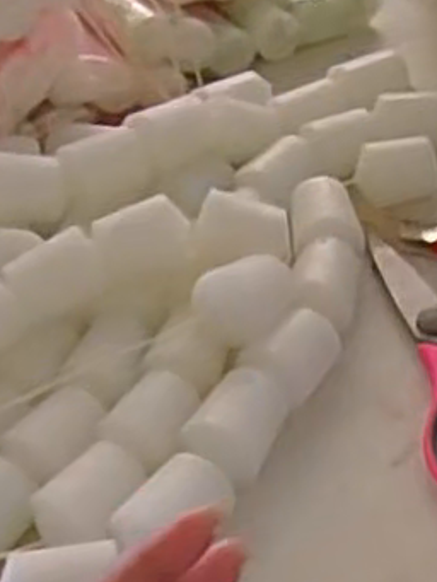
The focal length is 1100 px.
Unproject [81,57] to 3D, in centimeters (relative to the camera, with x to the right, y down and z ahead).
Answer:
(-8.6, -14.7, 70.6)

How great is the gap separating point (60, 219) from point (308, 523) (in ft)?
0.749

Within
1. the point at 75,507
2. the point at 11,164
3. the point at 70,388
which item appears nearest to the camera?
the point at 75,507

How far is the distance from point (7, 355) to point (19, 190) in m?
0.098

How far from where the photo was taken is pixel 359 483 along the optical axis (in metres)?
0.486

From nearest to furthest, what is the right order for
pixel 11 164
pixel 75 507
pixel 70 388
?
pixel 75 507 → pixel 70 388 → pixel 11 164

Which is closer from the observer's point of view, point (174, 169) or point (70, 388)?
point (70, 388)

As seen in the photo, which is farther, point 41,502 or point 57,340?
point 57,340

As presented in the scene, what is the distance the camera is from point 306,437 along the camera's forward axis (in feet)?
1.660

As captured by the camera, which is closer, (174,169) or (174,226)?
(174,226)

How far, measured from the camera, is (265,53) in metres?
0.774

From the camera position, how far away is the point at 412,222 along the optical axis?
616mm

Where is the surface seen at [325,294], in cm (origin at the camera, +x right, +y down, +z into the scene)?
(5.4, 0.2, 55.5)

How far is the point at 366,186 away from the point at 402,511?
0.222 m

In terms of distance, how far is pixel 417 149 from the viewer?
0.623m

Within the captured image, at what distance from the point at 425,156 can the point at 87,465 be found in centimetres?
27.0

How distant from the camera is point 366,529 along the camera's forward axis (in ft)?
1.534

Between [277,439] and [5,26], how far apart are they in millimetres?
317

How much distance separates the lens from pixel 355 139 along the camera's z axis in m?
0.654

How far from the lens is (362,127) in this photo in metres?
0.653

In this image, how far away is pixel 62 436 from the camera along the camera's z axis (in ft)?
1.657

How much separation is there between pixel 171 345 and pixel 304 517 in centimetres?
11.2

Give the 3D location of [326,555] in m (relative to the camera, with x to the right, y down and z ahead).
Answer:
(0.045, 0.111, 0.458)
